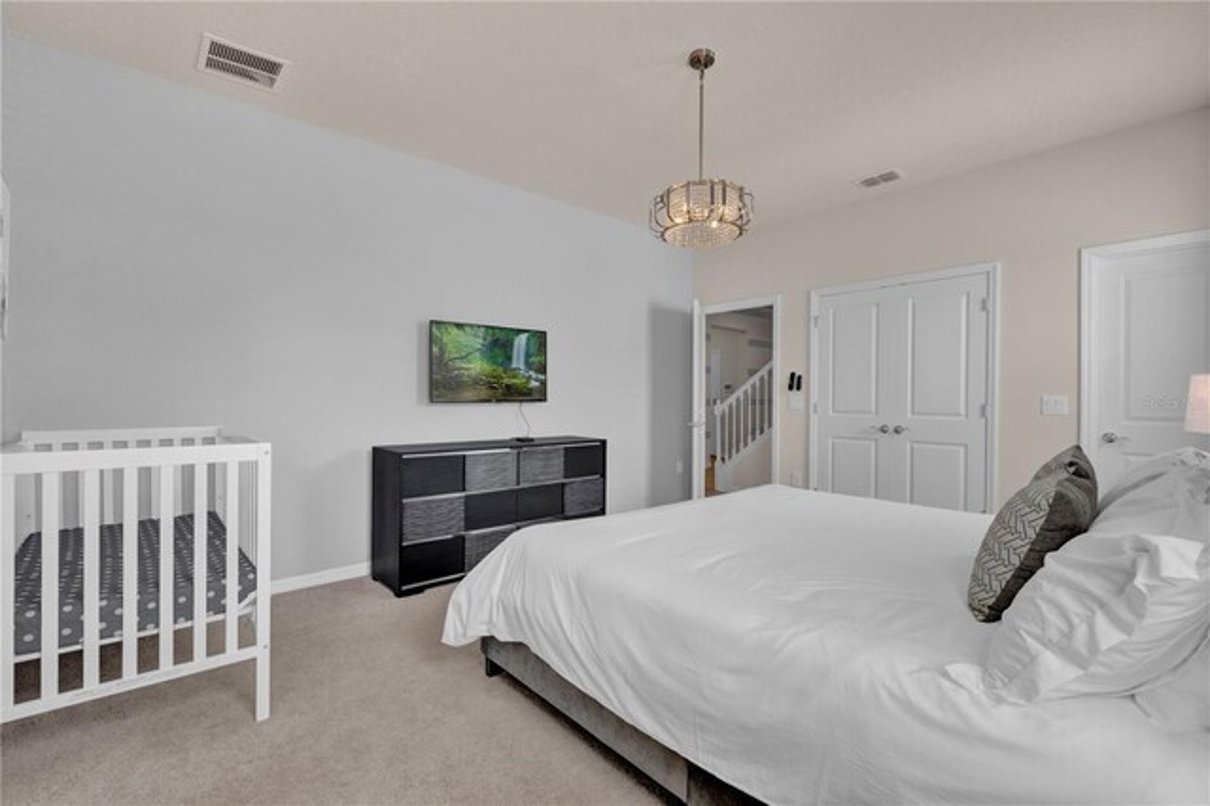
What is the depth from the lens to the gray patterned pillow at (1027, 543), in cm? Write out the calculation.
Edge pixels: (1094, 468), (967, 599)
Real span parallel to the image plane ≈ 41.3 cm
Apparent span = √((1094 − 967)² + (599 − 468)²) = 182 px
Focal length ≈ 570 px
Depth = focal length × real span / apparent span = 570 × 41.3 / 182 = 129.3 cm
